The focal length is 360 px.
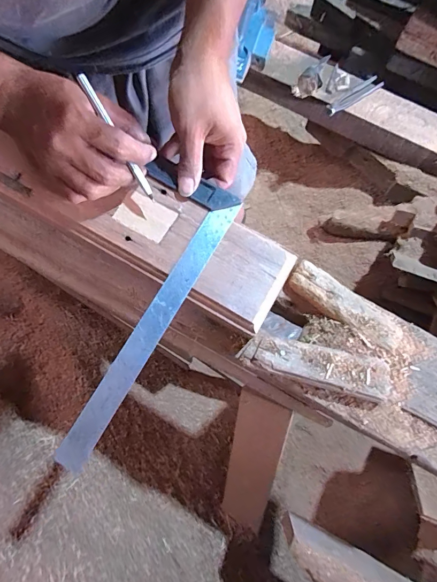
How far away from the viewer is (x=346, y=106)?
97.2 cm

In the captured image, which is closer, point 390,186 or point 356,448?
point 356,448

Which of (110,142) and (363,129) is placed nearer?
(110,142)

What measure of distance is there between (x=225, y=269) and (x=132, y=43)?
0.937 ft

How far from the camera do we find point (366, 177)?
1.125 m

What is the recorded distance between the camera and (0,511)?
0.585 meters

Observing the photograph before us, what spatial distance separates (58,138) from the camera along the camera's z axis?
1.029ft

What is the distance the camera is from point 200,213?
1.218 feet

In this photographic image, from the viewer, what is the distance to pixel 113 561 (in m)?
0.573

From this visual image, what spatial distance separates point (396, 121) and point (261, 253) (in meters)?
0.861

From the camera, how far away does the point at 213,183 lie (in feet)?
1.240

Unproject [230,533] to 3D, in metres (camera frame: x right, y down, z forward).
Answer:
(0.025, 0.499, 0.732)

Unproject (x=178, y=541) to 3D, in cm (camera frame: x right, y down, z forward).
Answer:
(-7.4, 46.4, 65.8)

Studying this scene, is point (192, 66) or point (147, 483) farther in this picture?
point (147, 483)

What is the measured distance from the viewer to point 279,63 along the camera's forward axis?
3.381ft

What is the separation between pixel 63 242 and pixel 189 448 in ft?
1.993

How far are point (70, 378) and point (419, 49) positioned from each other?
1.282 m

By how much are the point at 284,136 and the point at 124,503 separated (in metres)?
1.231

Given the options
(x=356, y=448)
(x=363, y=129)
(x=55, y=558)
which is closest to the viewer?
(x=55, y=558)

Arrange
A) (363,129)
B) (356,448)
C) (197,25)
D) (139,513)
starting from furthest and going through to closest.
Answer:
(363,129) > (356,448) > (139,513) > (197,25)

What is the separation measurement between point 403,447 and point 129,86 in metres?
0.533

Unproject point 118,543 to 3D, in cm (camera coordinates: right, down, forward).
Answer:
(-16.8, 42.5, 59.8)

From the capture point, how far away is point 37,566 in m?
0.529
